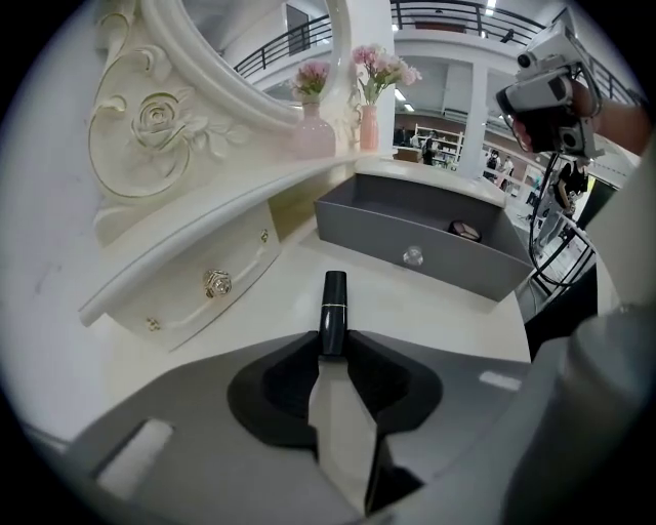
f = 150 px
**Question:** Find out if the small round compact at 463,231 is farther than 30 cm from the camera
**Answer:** No.

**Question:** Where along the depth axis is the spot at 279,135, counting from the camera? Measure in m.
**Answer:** 0.218 m.

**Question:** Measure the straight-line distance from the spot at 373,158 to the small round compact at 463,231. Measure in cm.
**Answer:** 24.1 cm.

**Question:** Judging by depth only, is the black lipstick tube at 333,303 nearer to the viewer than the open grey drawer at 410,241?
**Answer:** Yes.

